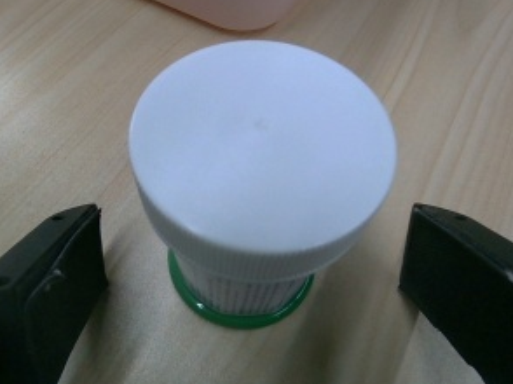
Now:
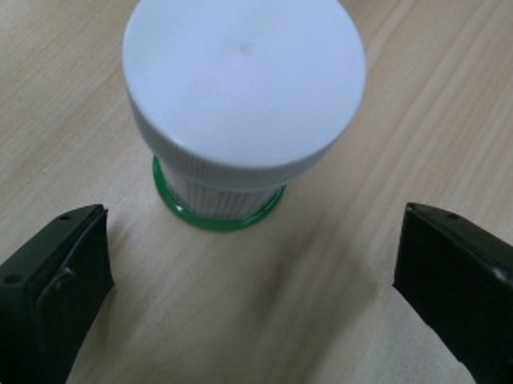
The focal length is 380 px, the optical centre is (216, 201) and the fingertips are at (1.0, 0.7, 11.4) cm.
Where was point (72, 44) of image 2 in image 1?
[81, 146]
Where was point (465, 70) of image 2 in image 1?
[479, 130]
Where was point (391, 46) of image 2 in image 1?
[399, 115]
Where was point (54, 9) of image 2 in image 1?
[64, 117]
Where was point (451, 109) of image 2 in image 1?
[476, 169]
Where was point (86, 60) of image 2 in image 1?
[95, 160]
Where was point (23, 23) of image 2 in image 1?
[33, 132]
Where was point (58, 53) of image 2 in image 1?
[67, 156]
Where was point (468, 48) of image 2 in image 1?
[476, 108]
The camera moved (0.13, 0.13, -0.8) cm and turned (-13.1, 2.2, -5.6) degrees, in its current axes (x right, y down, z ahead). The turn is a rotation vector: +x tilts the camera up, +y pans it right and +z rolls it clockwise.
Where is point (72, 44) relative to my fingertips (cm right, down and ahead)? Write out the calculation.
In image 1: (81, 146)
Lens distortion: small
Without the rotation = (81, 146) rotated by (13.1, -2.2, 5.6) degrees = (66, 36)
Disparity in y = 36 - 44 = -8 px, too small to triangulate
Depth by eye: about 12.1 cm
Right of the camera = (x - centre x) * depth / focal length = (72 - 216) * 12.1 / 380 = -4.6 cm
Down from the camera = (y - centre y) * depth / focal length = (44 - 201) * 12.1 / 380 = -5.0 cm
Offset = (right, down, depth) - fingertips = (-4.6, -5.0, 12.1) - (1.0, 0.7, 11.4) = (-5.6, -5.7, 0.7) cm
Between the fingers? no
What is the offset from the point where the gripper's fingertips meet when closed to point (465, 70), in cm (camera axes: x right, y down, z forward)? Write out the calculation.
In image 1: (479, 130)
Lens distortion: small
Without the rotation = (479, 130) rotated by (13.1, -2.2, 5.6) degrees = (484, 65)
Disparity in x = 484 - 465 = 19 px
Pixels from centre = 484 - 216 = 268 px
Depth = (focal length * move right - pixels from centre * move ahead) / disparity = (380 * 0.13 - 268 * (-0.8)) / 19 = (49.4 - (-214.4)) / 19 = 263.8 / 19 = 13.9 cm
Right of the camera = (x - centre x) * depth / focal length = (465 - 216) * 13.9 / 380 = 9.1 cm
Down from the camera = (y - centre y) * depth / focal length = (70 - 201) * 13.9 / 380 = -4.8 cm
Offset = (right, down, depth) - fingertips = (9.1, -4.8, 13.9) - (1.0, 0.7, 11.4) = (8.1, -5.5, 2.5) cm
Between the fingers? no
